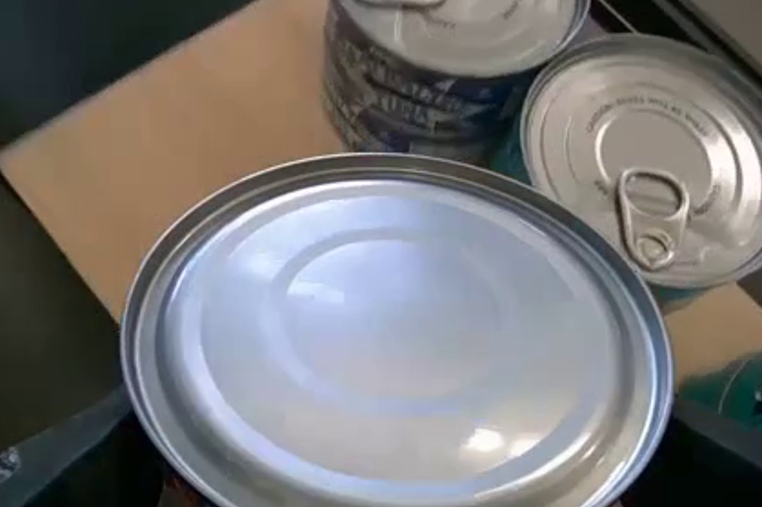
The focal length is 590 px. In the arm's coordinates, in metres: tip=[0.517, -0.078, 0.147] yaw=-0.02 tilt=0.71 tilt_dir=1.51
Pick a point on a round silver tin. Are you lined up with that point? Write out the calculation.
Round silver tin: pixel (395, 353)
Going straight down, the gripper lands at: (397, 409)
Offset right in the picture ~ -0.002 m
Offset up in the picture ~ 0.005 m
Picture right, in the arm's axes = (cos(yaw), sin(yaw)) = (cos(-0.02), sin(-0.02)) = (1.000, -0.020)
Picture up, in the arm's axes = (-sin(yaw), cos(yaw)) = (0.020, 1.000)
Move = offset right * picture right + offset up * picture up = -0.002 * (1.000, -0.020) + 0.005 * (0.020, 1.000) = (-0.002, 0.005) m
New position = tip + move = (0.517, -0.078) + (-0.002, 0.005) = (0.515, -0.073) m
Distance to move = sqrt((-0.002)**2 + 0.005**2) = 0.005 m
Lined up (within 0.02 m)? 0.005 < 0.02, so yes
